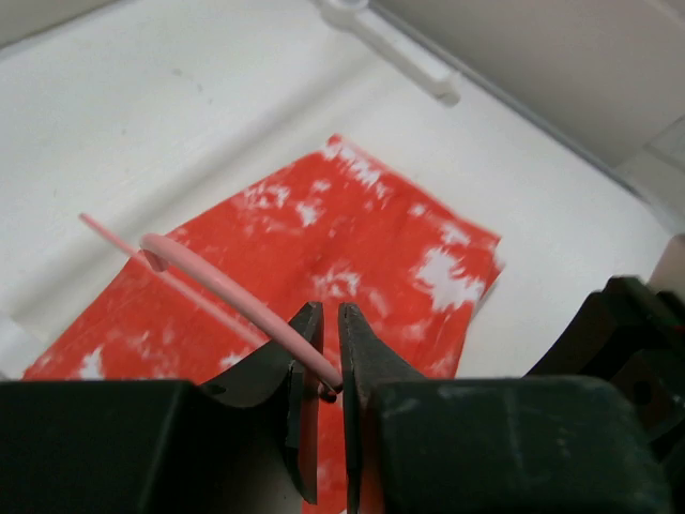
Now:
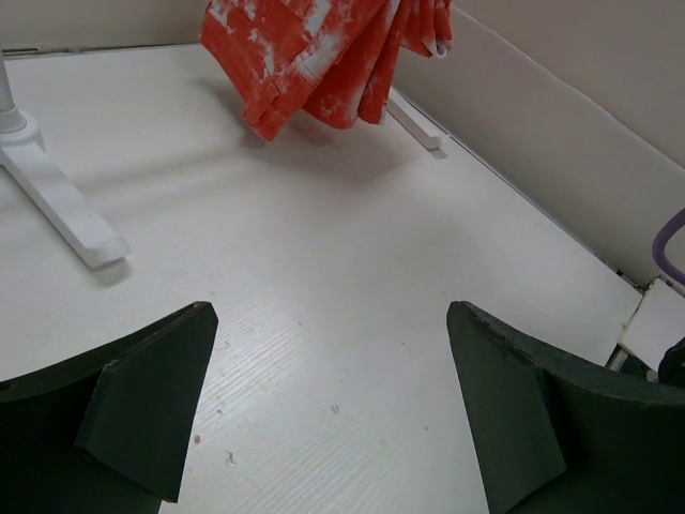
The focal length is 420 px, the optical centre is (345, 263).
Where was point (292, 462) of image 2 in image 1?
out of view
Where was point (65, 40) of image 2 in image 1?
out of view
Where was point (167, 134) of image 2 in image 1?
[94, 177]
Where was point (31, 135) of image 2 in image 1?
out of view
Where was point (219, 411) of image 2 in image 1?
out of view
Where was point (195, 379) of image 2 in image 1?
on the gripper
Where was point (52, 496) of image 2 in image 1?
on the gripper
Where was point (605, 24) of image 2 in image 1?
out of view
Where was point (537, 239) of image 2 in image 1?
[578, 198]
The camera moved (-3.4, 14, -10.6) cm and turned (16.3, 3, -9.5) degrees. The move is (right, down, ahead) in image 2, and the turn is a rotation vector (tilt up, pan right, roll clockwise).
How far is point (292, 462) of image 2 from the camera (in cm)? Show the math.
Same point in image 1: out of view, so can't triangulate
Estimated depth ≈ 30.5 cm
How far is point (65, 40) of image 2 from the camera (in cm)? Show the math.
Same point in image 1: out of view, so can't triangulate
Estimated depth ≈ 53.9 cm
